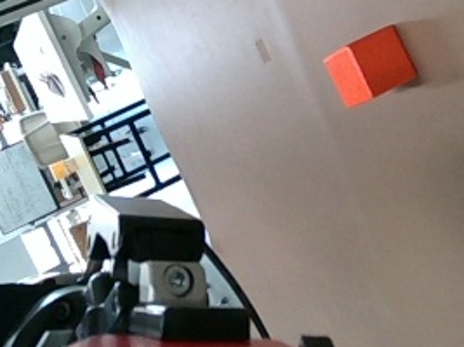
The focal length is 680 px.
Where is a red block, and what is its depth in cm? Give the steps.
Location: (371, 66)
Edge pixels: (335, 83), (406, 49)
Size in pixels = sqrt((406 - 335)^2 + (83 - 49)^2) = 79 px
Actual size ≈ 6.5 cm
Depth = focal length * actual size / size in pixels = 680 * 6.5 / 79 = 55.9 cm
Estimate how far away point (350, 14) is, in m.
0.62
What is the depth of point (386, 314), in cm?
81.6
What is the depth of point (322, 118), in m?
0.75
